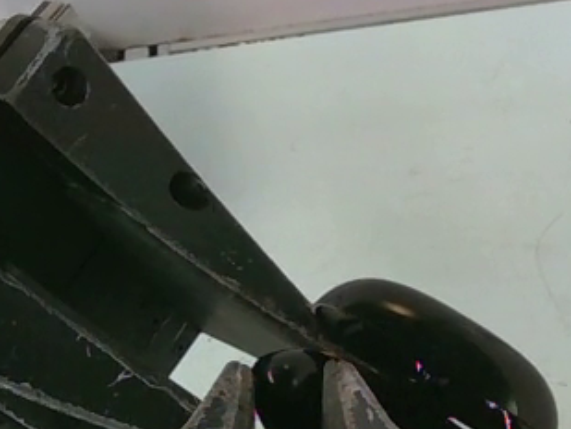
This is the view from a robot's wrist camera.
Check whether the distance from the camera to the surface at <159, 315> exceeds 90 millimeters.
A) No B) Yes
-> B)
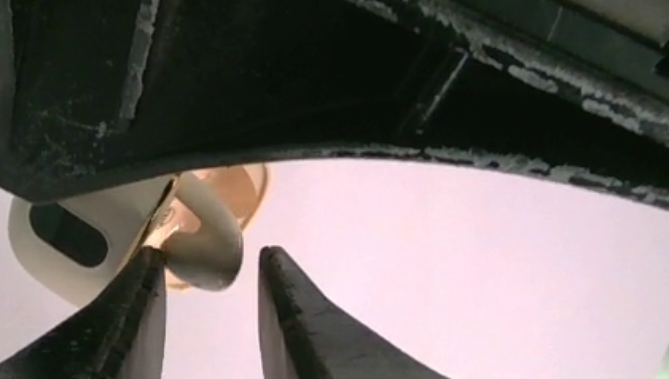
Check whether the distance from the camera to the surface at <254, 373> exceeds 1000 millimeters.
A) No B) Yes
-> A)
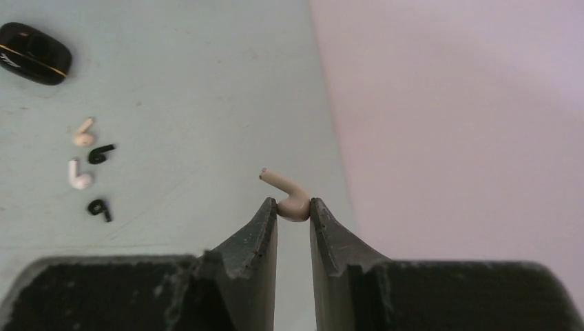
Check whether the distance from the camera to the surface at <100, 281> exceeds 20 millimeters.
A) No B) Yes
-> B)
